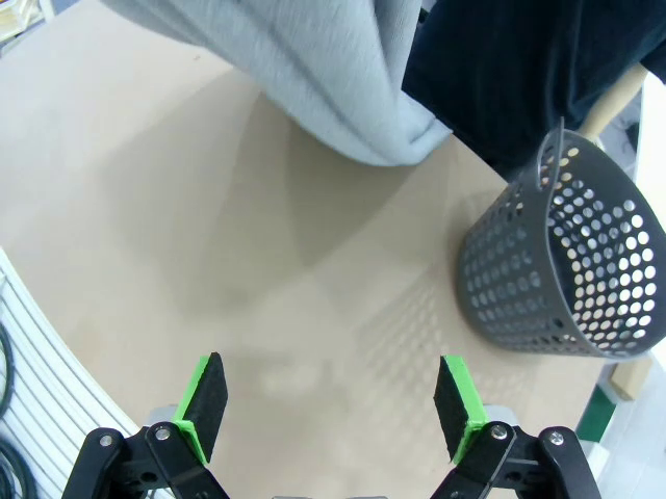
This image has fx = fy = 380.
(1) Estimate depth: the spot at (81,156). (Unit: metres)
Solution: 0.422 metres
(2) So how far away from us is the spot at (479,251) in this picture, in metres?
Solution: 0.401 metres
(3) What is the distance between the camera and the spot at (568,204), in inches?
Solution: 16.7 inches
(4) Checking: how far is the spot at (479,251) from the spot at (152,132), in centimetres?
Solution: 44.3 centimetres
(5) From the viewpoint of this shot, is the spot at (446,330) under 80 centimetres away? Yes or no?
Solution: Yes
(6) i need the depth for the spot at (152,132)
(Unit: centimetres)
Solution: 45.2 centimetres
